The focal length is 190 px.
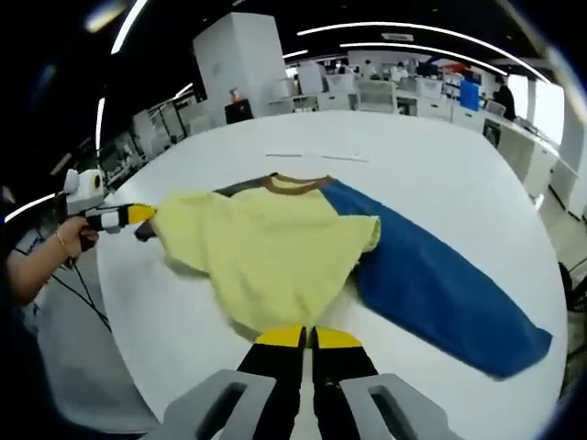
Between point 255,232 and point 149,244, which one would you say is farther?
point 149,244

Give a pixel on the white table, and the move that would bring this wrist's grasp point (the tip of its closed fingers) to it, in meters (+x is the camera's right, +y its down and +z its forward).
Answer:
(431, 156), offset (0.298, -0.247, 0.242)

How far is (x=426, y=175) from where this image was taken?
1.038ft

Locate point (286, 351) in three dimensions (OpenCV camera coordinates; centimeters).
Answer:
(-0.8, 5.4, 7.9)

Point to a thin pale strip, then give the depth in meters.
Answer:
(316,157), 0.441 meters

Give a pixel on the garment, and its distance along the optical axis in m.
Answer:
[275, 252], 0.211 m

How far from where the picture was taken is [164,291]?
0.768ft

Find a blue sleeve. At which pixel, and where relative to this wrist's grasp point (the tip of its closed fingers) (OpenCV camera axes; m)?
(440, 289), offset (0.136, 0.002, 0.038)

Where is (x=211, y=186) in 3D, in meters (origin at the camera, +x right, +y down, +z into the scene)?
(-0.236, -0.125, 0.448)

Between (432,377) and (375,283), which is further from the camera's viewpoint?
(375,283)

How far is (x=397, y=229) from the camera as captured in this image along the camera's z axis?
0.235 metres

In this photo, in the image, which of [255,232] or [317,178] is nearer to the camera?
[255,232]

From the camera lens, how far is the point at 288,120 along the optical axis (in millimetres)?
818

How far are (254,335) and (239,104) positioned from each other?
2.902 metres

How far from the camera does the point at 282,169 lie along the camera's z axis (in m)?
0.426

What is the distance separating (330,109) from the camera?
1.962 metres

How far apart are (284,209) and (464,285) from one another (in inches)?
10.76

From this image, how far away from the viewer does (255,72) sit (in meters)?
2.048

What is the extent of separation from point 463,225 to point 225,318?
1.130ft

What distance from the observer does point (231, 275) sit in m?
0.205

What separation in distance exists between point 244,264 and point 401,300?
172 millimetres
